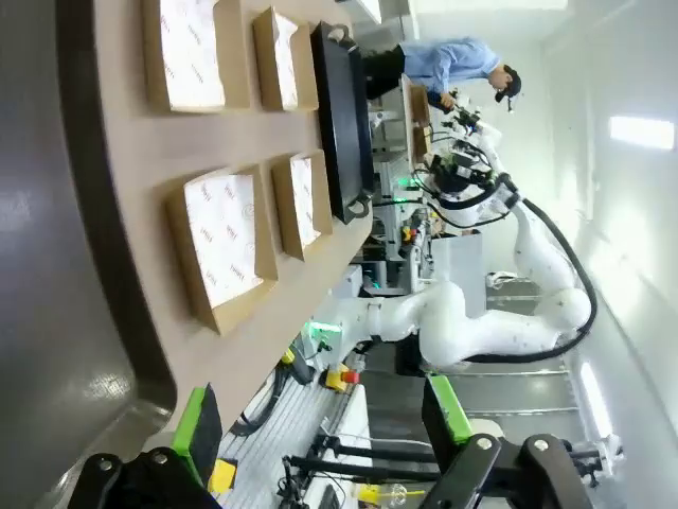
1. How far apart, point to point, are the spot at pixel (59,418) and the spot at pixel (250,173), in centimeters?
The 3D distance between the spot at pixel (59,418) and the spot at pixel (250,173) comes to 30 centimetres.
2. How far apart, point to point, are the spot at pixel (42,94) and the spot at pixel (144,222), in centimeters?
The 3D distance between the spot at pixel (42,94) and the spot at pixel (144,222) comes to 13 centimetres.
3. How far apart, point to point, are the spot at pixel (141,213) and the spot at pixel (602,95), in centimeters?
The 3D distance between the spot at pixel (141,213) and the spot at pixel (602,95) comes to 372 centimetres.
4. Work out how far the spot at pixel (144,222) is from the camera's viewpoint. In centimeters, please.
Seen from the camera, the spot at pixel (144,222) lies at a depth of 28 centimetres.
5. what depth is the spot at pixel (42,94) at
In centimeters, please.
The range from the camera to the spot at pixel (42,94) is 18 centimetres.
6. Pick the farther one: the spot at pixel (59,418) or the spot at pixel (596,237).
Between the spot at pixel (59,418) and the spot at pixel (596,237), the object deeper in the scene is the spot at pixel (596,237).
